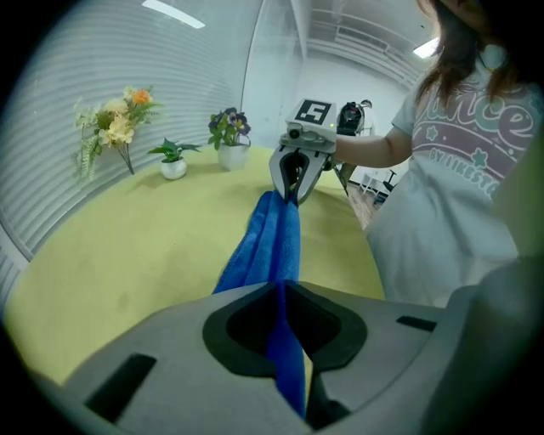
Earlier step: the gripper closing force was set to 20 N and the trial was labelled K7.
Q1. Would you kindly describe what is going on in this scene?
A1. A blue cloth is being held between two grippers, one in the foreground and one held by a person standing on the right. They are beside a yellow-green table with potted plants and flowers on it, in a bright room with pale, ribbed walls.

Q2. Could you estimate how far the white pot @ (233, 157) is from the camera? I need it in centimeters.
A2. ~30.5 cm

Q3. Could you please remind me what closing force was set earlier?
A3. 20 N

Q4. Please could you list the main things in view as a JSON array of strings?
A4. ["blue cloth", "foreground gripper", "gripper with a black-and-white marker", "yellow-green table", "potted plants", "yellow and orange flowers", "person in a light T-shirt", "ceiling light"]

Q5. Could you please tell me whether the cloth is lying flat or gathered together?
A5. The cloth is gathered into long folds and held between two grippers.

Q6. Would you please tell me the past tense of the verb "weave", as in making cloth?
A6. Wove

